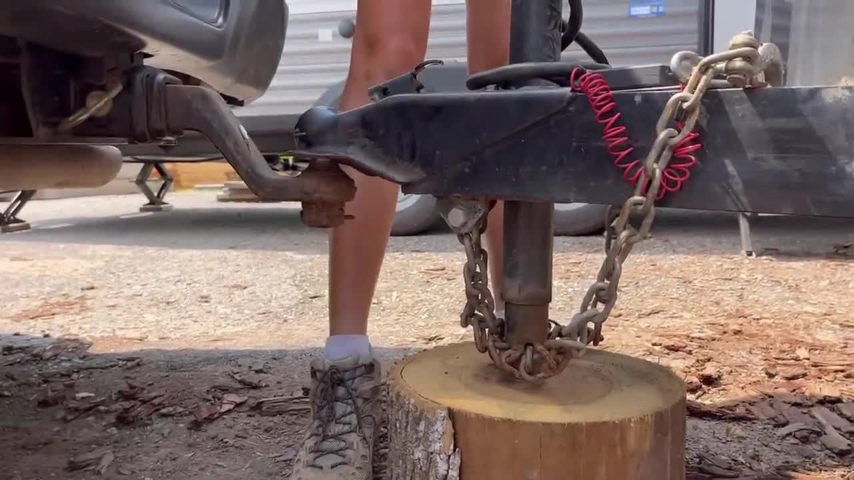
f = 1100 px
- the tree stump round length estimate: 37cm
